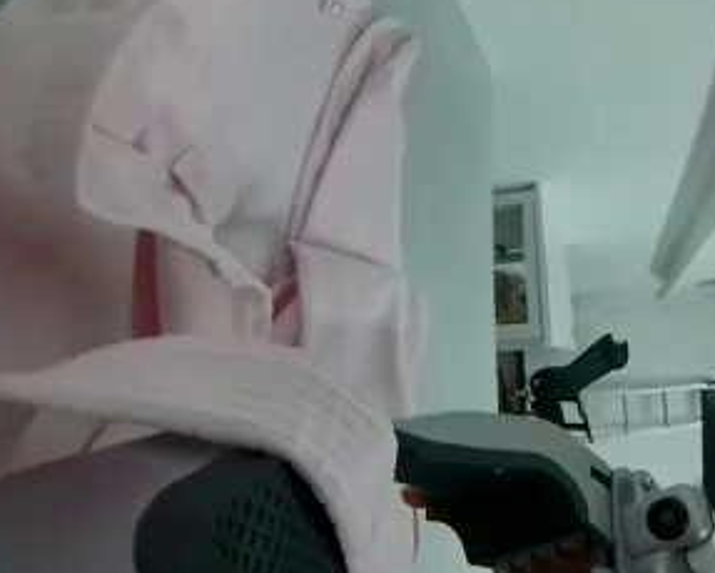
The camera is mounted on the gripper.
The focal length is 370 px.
Operator: Work out how far the surface at 559,200 is from the camera's viewpoint. Use cm. Roughly is fine.
Robot: 134 cm.
Operator: Between the surface at 636,245 and the surface at 646,165, which is nearer the lens?
Robot: The surface at 646,165.
Operator: What is the distance between the camera and the surface at 414,467 (cm)? Roughly is fine.
Robot: 14 cm.
Operator: What depth does the camera see the surface at 591,170 at (cm)? Roughly is fine.
Robot: 108 cm.
Operator: From the camera, how far is the surface at 472,282 (cm)? Roughly is fine.
Robot: 60 cm.
